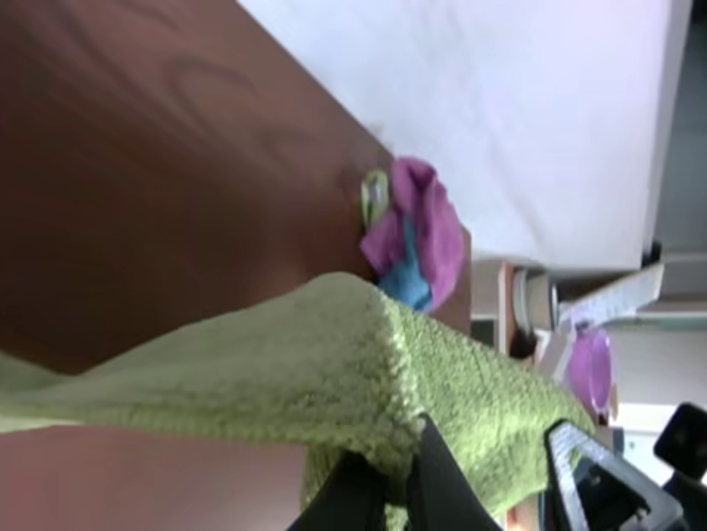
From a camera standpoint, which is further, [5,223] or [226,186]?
[226,186]

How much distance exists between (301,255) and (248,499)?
22.8cm

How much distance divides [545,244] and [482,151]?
539 mm

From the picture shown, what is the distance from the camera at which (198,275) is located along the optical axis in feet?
1.244

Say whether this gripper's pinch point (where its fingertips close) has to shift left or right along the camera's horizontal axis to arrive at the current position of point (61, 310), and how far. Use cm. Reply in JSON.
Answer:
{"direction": "left", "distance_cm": 17.6}

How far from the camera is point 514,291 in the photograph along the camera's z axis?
1353 millimetres

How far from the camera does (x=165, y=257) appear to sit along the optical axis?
13.96 inches

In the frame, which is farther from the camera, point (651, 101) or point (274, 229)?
point (651, 101)

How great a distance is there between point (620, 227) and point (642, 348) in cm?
185.1

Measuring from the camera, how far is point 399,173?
2.055ft

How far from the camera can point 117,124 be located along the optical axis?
327 millimetres

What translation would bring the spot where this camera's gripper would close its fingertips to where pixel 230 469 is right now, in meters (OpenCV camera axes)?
(-0.107, 0.133, 0.303)

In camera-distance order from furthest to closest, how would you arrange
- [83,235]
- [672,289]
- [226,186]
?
[672,289] → [226,186] → [83,235]

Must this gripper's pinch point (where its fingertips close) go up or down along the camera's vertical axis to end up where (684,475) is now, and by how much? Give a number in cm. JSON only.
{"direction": "down", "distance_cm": 9.1}

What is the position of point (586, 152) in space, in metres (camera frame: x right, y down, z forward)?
(0.374, -0.181, 0.736)

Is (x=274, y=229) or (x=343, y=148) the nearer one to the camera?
(x=274, y=229)

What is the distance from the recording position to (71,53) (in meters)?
0.303

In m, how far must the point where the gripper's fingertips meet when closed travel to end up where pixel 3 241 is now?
0.261

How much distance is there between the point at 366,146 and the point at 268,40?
0.673 ft

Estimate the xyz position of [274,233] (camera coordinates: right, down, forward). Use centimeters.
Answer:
(-7.4, -3.0, 46.2)

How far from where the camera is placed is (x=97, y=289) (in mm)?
309

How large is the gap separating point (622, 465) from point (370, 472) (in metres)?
0.244

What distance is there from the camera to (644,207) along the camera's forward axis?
931 millimetres

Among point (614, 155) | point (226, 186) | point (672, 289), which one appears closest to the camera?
point (226, 186)

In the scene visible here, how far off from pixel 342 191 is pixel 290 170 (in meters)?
0.101

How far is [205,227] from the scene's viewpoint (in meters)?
0.387

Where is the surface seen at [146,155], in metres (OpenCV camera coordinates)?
(-0.143, -0.076, 0.344)
